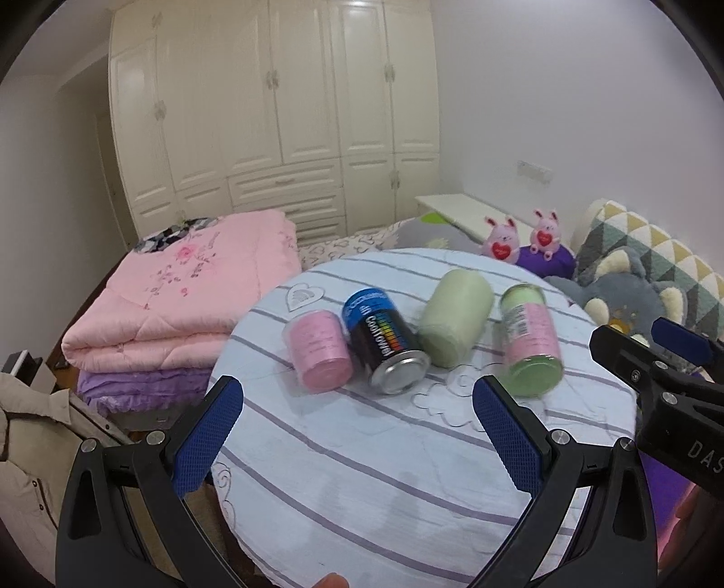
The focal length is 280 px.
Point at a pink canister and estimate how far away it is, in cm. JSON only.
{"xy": [315, 342], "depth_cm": 27.9}
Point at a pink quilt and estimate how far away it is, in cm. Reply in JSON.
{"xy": [169, 309], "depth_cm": 70.6}
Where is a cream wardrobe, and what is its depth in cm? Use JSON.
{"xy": [297, 106], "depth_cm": 151.1}
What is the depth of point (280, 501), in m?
0.186
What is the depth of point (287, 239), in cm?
125.3
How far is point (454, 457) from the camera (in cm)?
21.3
